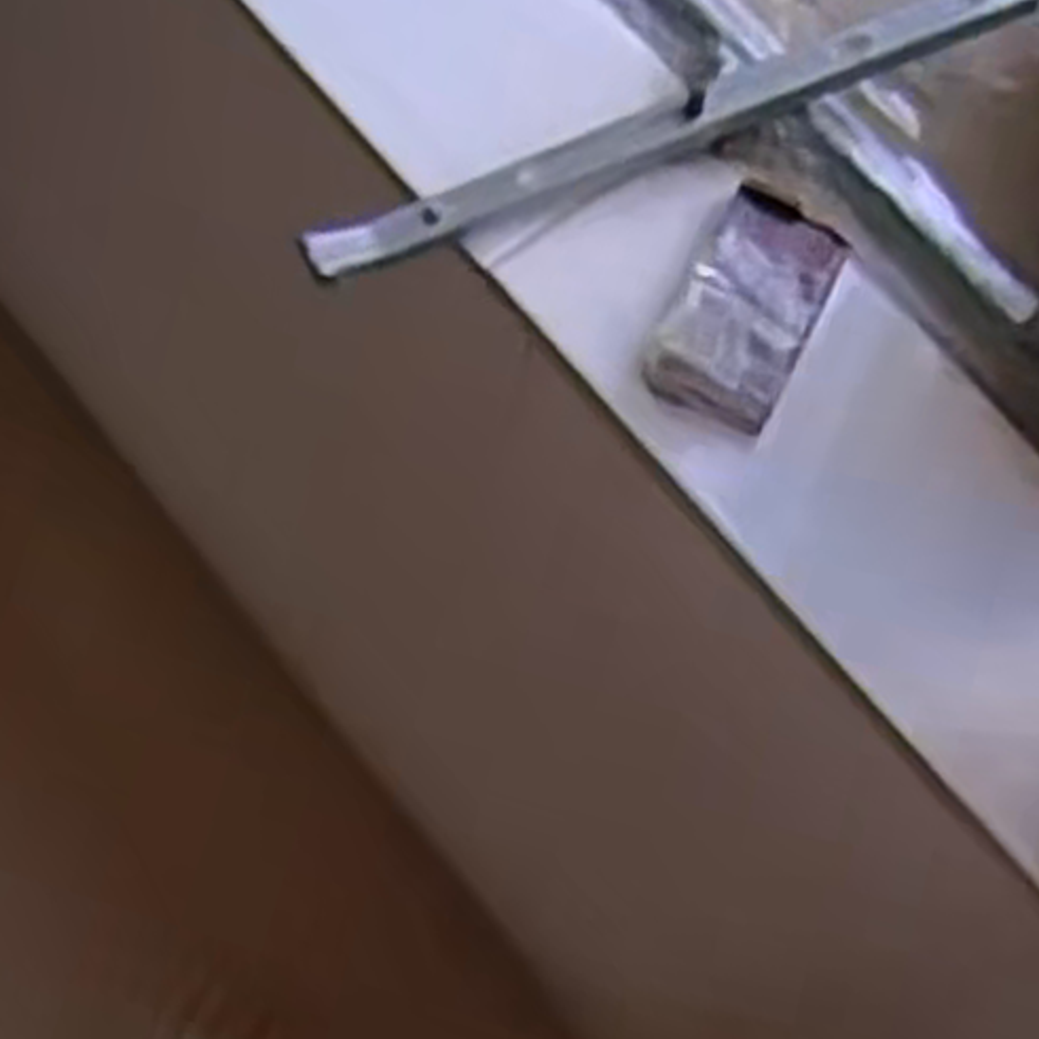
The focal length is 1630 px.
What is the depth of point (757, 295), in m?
0.520
